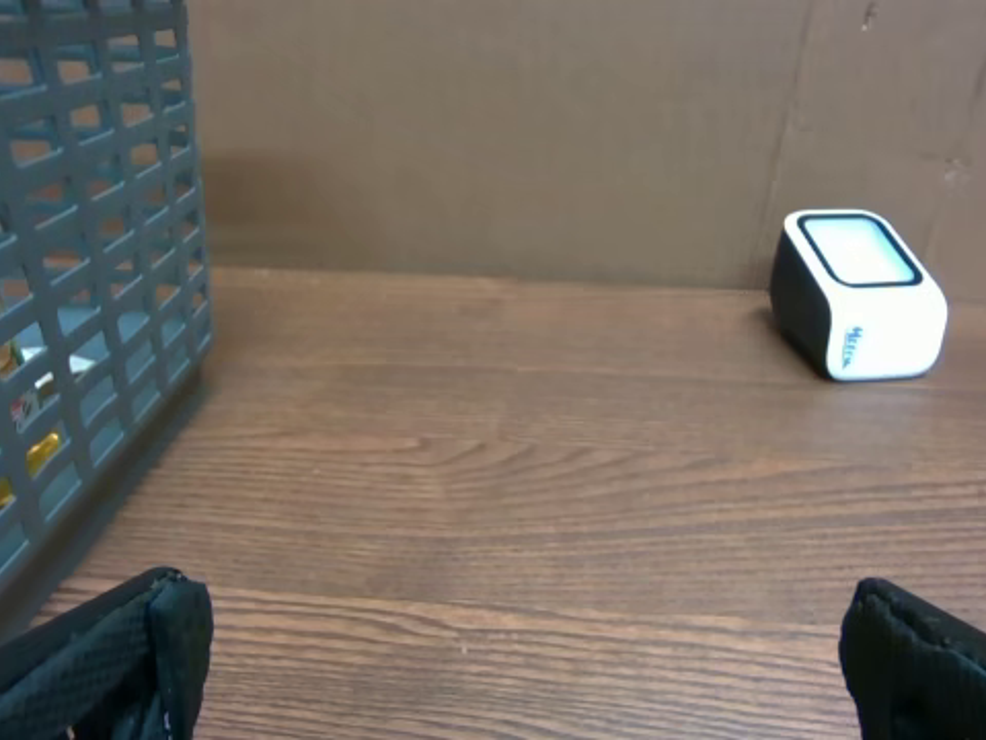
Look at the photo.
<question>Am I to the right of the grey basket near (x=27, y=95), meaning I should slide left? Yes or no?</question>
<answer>yes</answer>
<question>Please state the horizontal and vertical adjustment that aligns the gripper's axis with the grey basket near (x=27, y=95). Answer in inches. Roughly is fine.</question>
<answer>left 7 in; up 2 in</answer>
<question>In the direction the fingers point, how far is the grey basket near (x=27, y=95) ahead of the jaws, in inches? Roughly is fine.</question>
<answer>7 in</answer>
